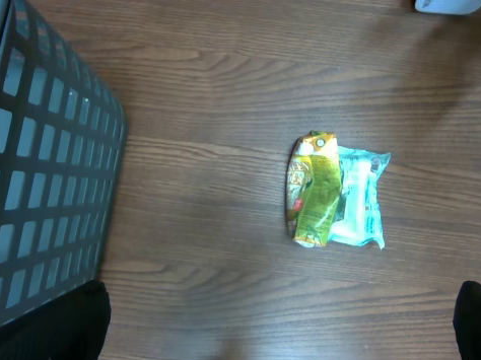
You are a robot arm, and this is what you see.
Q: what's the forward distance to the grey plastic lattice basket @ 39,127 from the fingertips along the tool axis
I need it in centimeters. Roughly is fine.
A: Roughly 15 centimeters
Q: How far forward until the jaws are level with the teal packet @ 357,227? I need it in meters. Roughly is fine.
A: Roughly 0.27 meters
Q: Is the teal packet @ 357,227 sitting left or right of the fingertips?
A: Right
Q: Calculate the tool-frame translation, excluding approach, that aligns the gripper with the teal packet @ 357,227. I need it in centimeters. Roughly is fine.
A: Right 10 centimeters, then down 15 centimeters
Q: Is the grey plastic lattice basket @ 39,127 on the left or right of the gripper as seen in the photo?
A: Left
